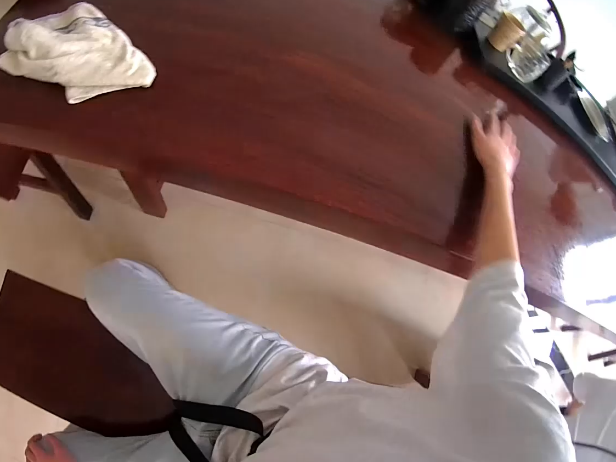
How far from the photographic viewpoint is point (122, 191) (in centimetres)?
112.3

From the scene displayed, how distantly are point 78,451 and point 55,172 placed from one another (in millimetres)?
777

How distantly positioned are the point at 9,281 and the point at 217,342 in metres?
0.517

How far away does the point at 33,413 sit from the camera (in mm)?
883

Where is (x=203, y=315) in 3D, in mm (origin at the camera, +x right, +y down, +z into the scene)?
(-176, 145, 546)

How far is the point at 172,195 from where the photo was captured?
3.979 ft

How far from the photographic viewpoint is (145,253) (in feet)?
3.546

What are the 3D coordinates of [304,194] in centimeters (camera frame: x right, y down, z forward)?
(-0.5, -4.9, 46.1)

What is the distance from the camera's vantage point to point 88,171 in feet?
3.415

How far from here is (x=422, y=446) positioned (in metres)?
0.221

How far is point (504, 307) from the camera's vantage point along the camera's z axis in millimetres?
324

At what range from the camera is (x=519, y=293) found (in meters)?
0.353

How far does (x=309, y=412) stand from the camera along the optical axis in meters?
0.384

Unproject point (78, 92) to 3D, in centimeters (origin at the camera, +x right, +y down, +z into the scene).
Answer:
(-32.0, -21.4, 38.2)
